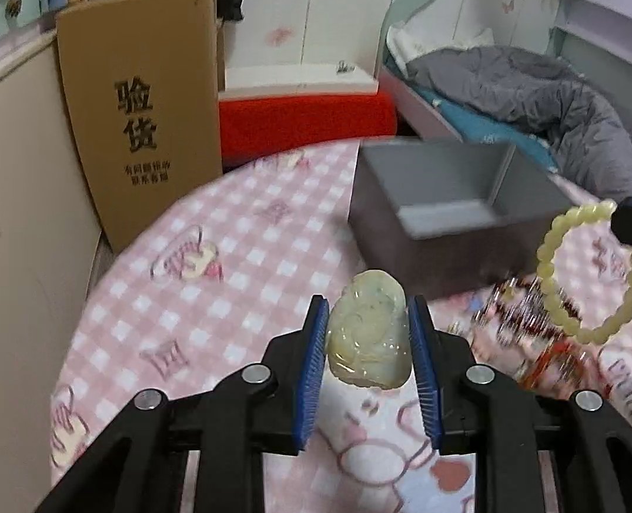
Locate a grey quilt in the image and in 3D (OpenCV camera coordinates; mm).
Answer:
(542, 100), at (768, -528, 981)

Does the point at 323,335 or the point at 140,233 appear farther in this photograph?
the point at 140,233

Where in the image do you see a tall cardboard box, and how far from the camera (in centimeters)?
(143, 106), 84.9 centimeters

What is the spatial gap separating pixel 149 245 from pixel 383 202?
174mm

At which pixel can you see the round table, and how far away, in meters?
(225, 277), 0.239 meters

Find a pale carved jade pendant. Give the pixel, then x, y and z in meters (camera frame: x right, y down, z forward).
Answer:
(366, 342), at (0.015, 0.026, 0.108)

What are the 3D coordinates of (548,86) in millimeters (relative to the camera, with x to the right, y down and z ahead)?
(783, -572, 953)

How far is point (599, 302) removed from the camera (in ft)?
0.748

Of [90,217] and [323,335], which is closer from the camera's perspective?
[323,335]

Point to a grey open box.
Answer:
[448,213]

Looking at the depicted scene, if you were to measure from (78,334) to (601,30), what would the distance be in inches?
92.59

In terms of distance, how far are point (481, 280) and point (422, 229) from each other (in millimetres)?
67

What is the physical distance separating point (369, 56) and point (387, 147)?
161.1 centimetres

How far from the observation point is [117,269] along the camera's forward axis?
0.774ft

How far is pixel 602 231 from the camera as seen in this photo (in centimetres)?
29.0

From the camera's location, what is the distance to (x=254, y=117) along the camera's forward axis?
1.309 m

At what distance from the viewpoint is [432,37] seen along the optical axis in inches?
59.45

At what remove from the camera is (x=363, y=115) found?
1416 mm

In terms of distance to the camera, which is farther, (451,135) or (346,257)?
(451,135)

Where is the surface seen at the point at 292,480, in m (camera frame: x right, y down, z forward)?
(-0.015, 0.110, 0.153)

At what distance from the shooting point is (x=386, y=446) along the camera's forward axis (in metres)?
0.167

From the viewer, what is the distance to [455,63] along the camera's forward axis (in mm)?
1275
